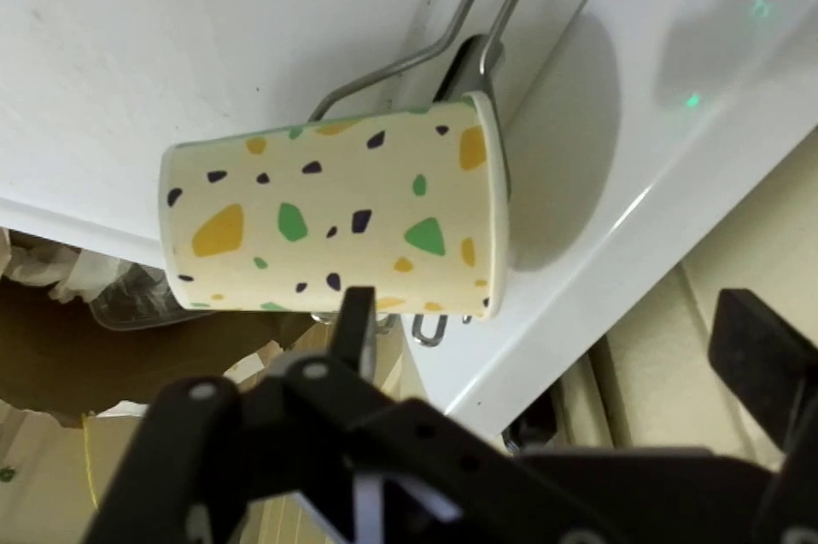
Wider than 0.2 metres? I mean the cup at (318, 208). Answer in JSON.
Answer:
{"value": false}
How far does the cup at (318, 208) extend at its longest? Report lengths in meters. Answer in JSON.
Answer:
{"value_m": 0.111}
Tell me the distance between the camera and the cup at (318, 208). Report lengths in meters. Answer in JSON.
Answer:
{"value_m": 0.201}
